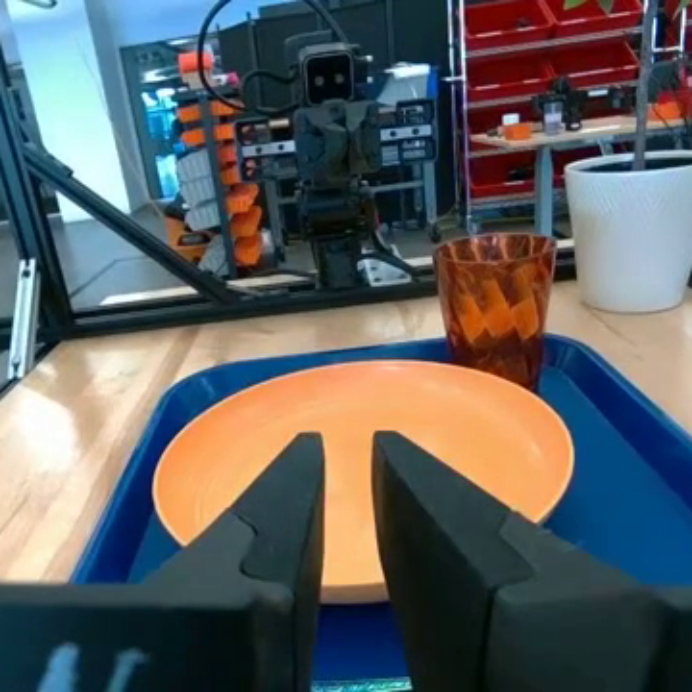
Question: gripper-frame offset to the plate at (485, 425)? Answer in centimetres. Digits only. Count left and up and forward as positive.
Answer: [-12.1, -13.6, 27.0]

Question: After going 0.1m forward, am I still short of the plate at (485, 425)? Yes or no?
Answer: yes

